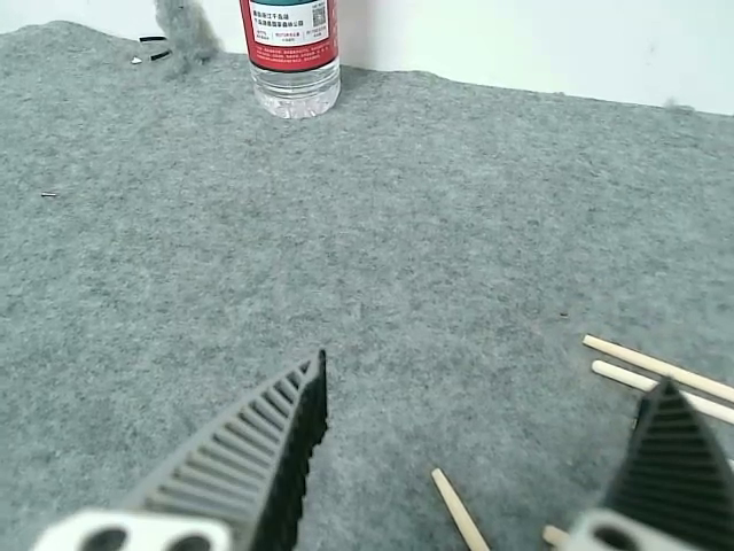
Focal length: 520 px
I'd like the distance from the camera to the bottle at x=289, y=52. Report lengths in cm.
Approximately 32.9 cm.

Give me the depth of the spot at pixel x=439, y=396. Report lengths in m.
Approximately 0.216 m.

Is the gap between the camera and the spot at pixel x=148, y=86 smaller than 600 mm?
Yes.

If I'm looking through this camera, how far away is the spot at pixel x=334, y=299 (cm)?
Approximately 25.2 cm.

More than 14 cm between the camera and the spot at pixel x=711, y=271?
Yes.

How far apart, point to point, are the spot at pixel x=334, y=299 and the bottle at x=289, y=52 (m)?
Approximately 0.174 m.

